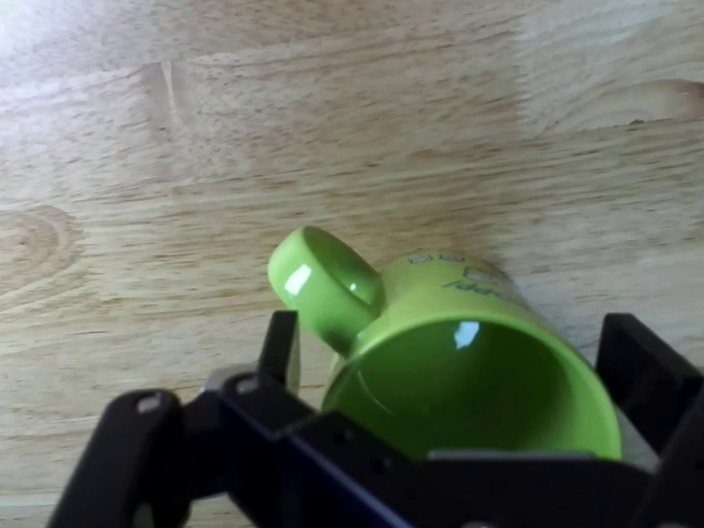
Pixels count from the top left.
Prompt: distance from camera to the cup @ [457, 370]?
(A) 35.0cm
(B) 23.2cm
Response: B

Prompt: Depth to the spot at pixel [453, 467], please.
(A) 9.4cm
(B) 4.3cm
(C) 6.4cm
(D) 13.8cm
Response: A

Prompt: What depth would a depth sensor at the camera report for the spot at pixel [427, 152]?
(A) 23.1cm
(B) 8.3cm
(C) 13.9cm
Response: A

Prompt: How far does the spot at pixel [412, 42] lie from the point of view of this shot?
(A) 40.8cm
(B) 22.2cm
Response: B

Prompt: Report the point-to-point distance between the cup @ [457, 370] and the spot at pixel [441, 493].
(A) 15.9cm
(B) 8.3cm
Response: A

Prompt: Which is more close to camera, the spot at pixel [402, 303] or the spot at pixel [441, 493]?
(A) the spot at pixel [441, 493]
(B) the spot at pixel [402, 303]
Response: A

